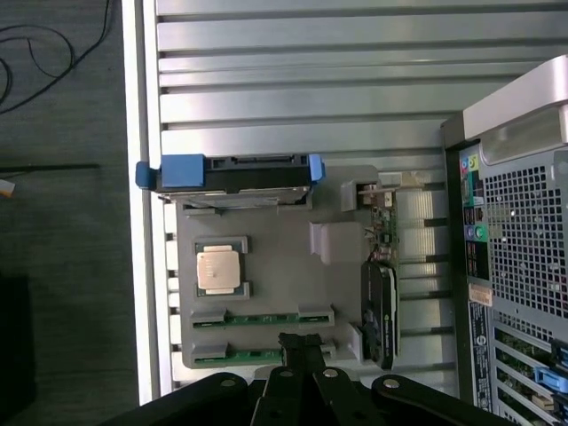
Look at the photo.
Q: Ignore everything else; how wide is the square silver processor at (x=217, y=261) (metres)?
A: 0.043 metres
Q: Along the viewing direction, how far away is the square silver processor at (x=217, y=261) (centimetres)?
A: 35.6 centimetres
